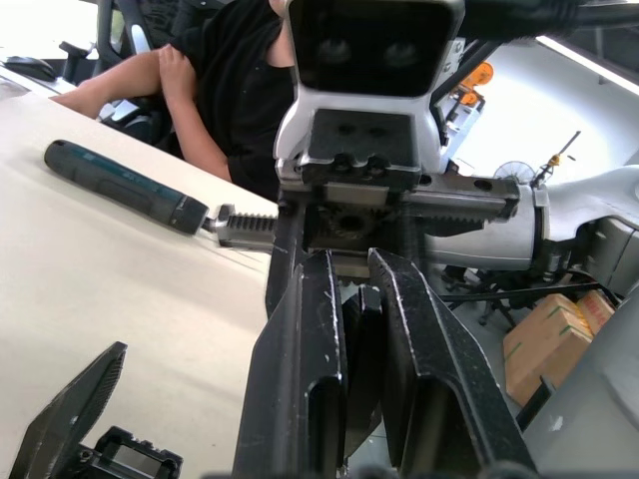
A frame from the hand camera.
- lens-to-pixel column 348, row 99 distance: 0.126 meters.
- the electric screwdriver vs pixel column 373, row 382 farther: The electric screwdriver.
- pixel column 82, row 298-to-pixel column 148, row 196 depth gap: 0.134 meters.
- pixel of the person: column 221, row 90
